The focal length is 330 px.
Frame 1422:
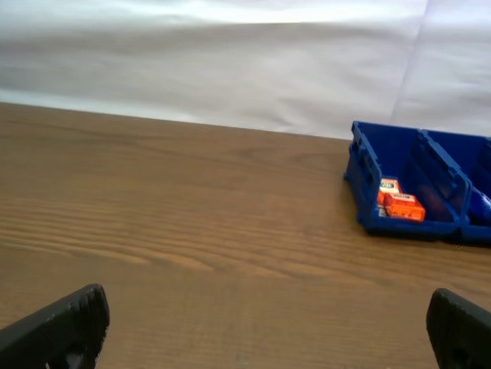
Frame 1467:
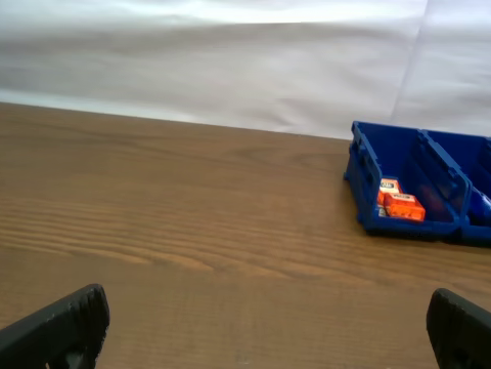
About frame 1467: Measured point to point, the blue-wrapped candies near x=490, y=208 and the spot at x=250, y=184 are 11.9 inches apart.
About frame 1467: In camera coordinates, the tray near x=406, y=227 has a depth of 14.2 inches.
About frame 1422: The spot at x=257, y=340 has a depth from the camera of 10.3 inches.
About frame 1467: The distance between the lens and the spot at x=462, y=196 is 13.5 inches.
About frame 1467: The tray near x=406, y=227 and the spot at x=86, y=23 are 22.6 inches apart.
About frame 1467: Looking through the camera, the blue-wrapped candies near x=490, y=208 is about 15.3 inches away.
